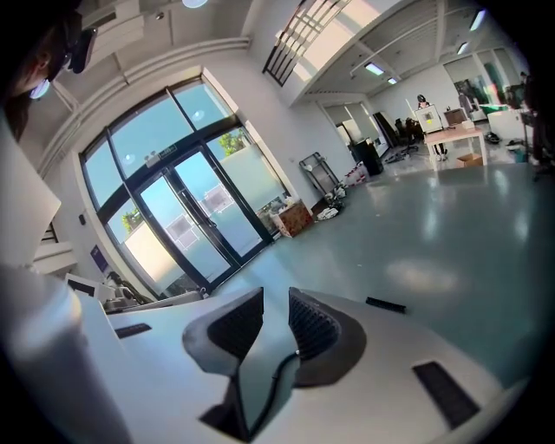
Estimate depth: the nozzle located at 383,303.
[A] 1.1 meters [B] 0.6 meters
B
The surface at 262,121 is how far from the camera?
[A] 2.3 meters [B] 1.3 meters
A
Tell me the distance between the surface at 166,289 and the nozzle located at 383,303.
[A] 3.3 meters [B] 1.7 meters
A
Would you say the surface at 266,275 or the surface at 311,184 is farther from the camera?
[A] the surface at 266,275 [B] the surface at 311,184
B
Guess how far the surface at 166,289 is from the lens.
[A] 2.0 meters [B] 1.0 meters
A
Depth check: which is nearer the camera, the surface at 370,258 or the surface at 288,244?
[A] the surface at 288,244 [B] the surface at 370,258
B
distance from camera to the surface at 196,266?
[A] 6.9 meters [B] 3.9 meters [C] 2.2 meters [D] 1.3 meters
C
